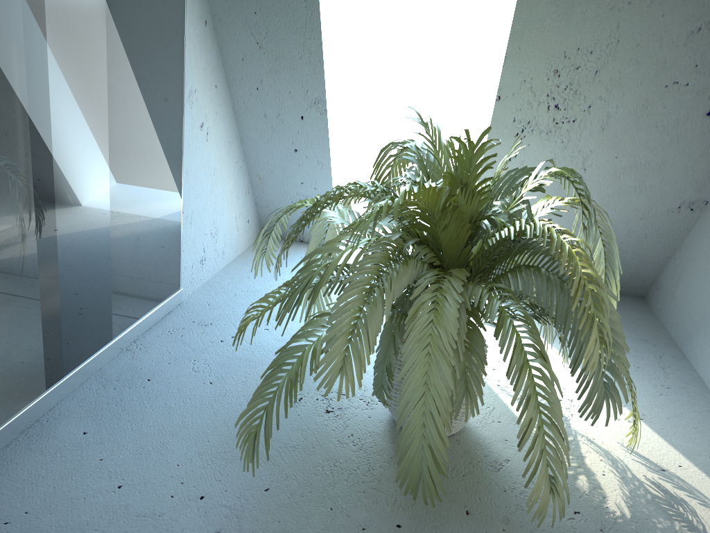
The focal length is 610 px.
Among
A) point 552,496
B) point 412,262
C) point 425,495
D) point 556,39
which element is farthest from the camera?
point 556,39

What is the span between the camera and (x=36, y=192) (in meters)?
1.49

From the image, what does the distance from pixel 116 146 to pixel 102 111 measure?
0.41ft

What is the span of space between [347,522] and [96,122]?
1.23 meters

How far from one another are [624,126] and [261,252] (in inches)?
56.1

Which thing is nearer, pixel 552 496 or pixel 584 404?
pixel 552 496

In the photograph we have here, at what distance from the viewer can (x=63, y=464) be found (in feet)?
4.88

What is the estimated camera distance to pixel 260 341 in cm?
220

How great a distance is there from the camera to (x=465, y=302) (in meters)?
1.45

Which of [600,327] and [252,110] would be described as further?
[252,110]

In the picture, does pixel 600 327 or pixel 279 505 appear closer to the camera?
pixel 600 327

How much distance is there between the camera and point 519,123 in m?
2.39

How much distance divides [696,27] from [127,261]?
1.95 meters

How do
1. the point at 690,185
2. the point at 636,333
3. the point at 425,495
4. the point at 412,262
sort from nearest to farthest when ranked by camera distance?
the point at 425,495
the point at 412,262
the point at 690,185
the point at 636,333

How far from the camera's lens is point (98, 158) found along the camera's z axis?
1.72 metres

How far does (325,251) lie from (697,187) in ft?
5.76

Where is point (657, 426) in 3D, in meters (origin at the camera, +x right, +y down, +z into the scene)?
(0.96, 0.51, 1.96)

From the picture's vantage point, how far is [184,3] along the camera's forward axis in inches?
81.3

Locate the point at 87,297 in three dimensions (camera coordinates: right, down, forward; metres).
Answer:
(-0.77, 0.09, 1.78)

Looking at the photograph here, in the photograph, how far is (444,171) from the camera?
1.63 m

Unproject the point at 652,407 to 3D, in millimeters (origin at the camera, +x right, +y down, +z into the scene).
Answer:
(1002, 474, 2074)

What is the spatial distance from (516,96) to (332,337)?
4.56ft

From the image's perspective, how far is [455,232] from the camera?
61.1 inches
